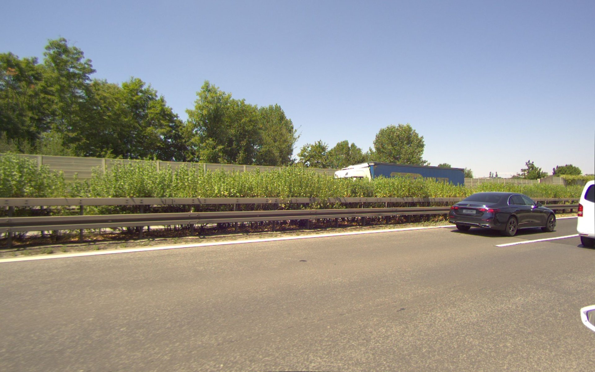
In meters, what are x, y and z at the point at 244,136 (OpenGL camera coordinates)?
(-6.48, 5.74, -35.40)

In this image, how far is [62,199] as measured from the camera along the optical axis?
7.27 metres

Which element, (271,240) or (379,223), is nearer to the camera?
(271,240)

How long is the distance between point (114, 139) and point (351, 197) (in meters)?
29.0

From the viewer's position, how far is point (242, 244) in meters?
7.86

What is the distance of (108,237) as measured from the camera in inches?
323

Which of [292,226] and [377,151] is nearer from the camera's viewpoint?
[292,226]

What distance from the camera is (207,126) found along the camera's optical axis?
33.7 metres

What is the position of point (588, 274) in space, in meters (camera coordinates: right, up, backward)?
(5.16, -1.48, -5.44)

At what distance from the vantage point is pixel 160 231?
30.0 feet

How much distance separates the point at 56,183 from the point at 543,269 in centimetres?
1095

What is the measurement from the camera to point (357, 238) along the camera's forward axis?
8.92 m

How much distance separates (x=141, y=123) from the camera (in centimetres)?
3455

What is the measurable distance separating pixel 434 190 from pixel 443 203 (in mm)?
5578

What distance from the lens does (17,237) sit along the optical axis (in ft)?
24.5

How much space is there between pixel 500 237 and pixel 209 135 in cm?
3036

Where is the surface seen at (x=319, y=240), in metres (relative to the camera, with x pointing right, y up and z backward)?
(0.56, -1.41, -8.66)

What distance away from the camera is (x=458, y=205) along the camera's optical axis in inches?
364

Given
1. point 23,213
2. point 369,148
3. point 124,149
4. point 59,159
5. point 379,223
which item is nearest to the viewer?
point 23,213

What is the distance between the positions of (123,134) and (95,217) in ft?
96.5

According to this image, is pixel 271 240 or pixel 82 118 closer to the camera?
pixel 271 240

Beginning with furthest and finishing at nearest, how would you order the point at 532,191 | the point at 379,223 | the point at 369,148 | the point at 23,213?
1. the point at 369,148
2. the point at 532,191
3. the point at 379,223
4. the point at 23,213

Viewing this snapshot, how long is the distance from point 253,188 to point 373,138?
49186mm
